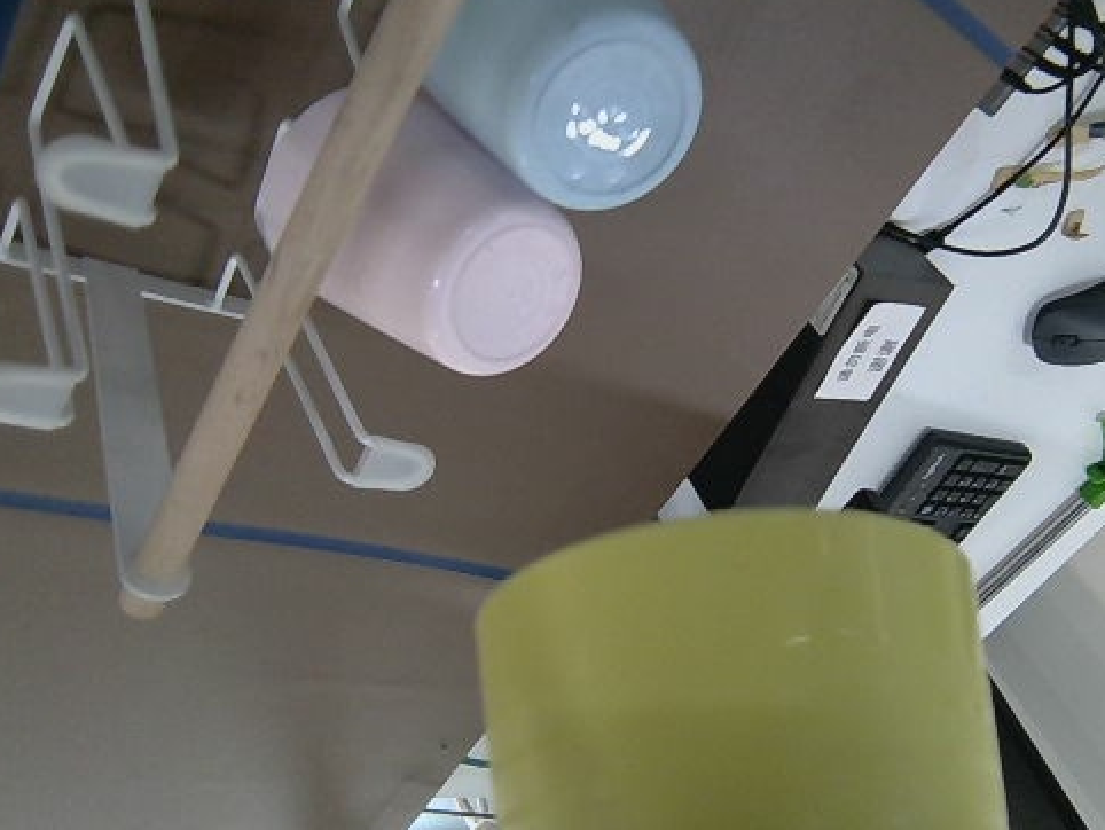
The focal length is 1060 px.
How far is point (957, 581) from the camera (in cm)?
15.0
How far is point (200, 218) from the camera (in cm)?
42.3
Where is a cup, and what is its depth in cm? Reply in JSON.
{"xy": [746, 734], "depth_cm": 12.5}
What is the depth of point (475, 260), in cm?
29.8
